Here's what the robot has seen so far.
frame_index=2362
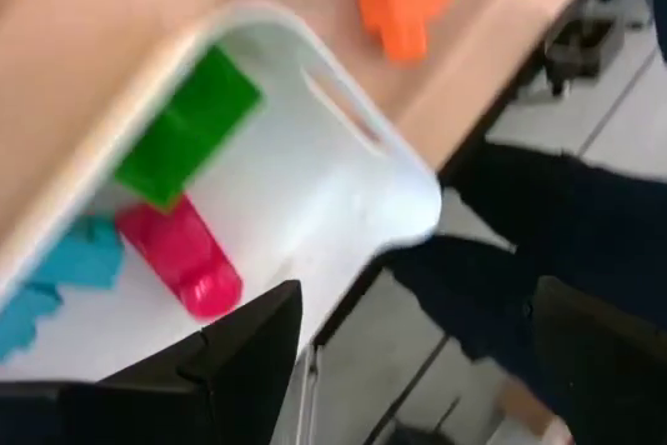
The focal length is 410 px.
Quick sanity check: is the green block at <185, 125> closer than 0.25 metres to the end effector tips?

yes

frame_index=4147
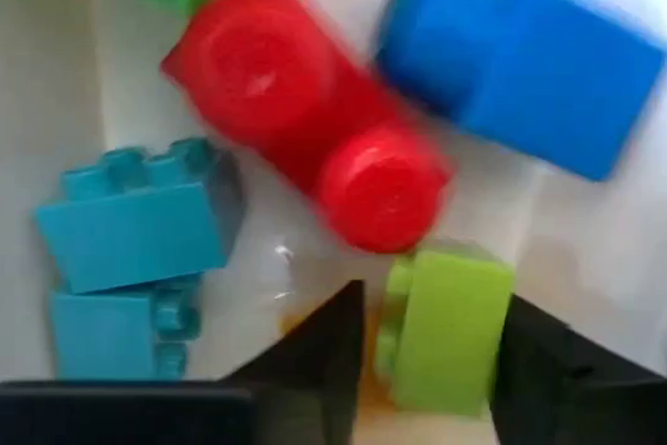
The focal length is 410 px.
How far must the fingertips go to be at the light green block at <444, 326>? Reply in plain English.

Approximately 0.029 metres.

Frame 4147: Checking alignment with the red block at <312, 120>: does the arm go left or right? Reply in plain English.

Left, that's it.

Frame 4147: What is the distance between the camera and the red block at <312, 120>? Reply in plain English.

Its depth is about 0.073 metres.

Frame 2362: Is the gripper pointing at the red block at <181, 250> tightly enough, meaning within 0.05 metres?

no

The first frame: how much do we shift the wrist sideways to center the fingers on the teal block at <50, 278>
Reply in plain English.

0.142 metres to the left, approximately.

